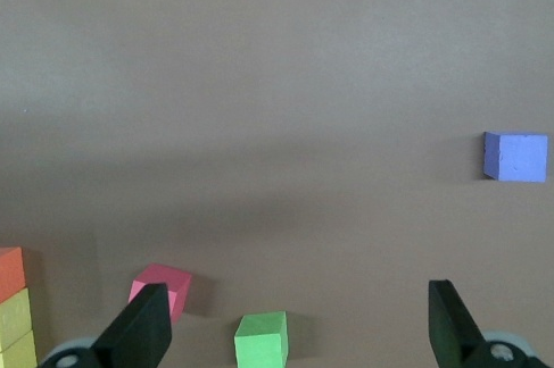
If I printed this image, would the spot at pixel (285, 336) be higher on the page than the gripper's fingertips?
no
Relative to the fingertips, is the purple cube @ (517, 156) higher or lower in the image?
higher
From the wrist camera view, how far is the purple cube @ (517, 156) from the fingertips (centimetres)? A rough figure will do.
45
